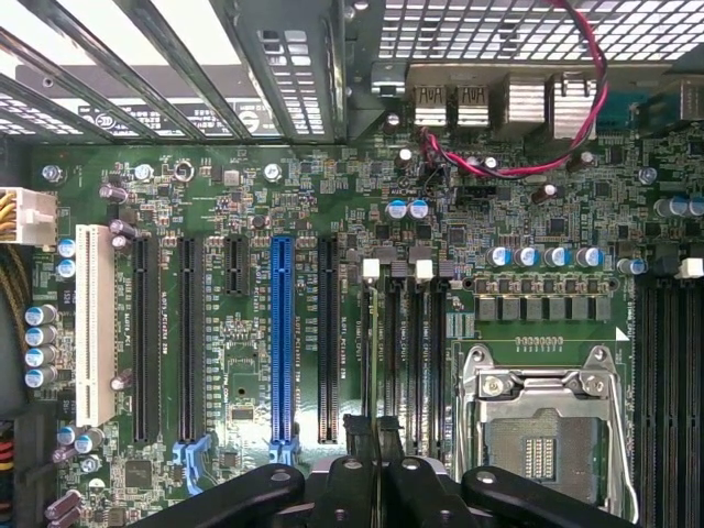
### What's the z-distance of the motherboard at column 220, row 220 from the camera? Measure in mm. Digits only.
196

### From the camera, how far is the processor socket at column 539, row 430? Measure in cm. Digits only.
19.4

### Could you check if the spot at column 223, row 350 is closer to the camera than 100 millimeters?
No.

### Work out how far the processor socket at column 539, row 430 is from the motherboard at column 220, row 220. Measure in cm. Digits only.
17.2

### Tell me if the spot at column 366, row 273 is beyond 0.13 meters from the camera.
Yes.

